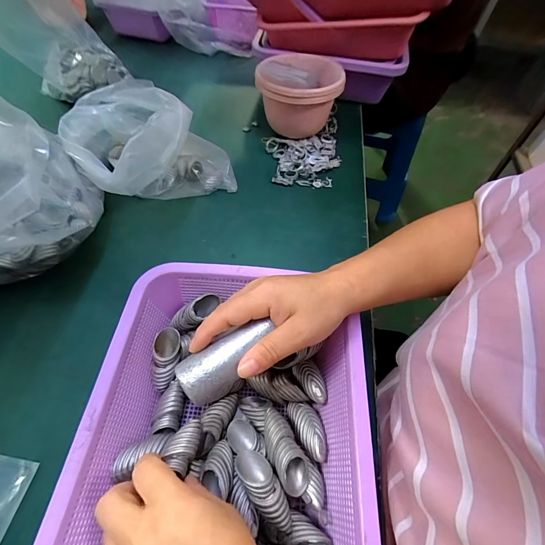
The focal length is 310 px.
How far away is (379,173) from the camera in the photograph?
1.461 meters

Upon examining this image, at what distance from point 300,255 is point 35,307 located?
0.341 metres

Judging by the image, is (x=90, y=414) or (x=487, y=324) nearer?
(x=487, y=324)

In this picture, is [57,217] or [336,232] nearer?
[57,217]

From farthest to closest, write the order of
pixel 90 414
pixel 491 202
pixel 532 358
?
pixel 491 202
pixel 90 414
pixel 532 358

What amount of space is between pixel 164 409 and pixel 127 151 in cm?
28.7

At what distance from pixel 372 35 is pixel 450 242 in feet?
1.314

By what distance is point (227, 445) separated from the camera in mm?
285

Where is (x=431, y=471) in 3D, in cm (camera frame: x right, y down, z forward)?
(10.0, 12.6, 19.8)

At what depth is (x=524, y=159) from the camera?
127.6cm

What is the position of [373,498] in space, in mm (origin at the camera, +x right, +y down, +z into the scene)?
(71, 159, 220)

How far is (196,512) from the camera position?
0.190m

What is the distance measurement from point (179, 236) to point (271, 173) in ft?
0.638

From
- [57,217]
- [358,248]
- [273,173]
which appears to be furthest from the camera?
[273,173]

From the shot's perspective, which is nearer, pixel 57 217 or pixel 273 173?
pixel 57 217

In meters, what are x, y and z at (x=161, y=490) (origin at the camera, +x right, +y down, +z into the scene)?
(-0.071, 0.138, 0.199)

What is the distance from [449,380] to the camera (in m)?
0.201

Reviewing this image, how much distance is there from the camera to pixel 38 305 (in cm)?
38.0

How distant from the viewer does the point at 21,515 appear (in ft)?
0.903

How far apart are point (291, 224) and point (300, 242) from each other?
0.035 meters

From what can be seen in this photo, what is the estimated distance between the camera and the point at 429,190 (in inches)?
63.90

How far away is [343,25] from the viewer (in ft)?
1.615

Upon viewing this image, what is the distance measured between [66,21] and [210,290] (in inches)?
22.74
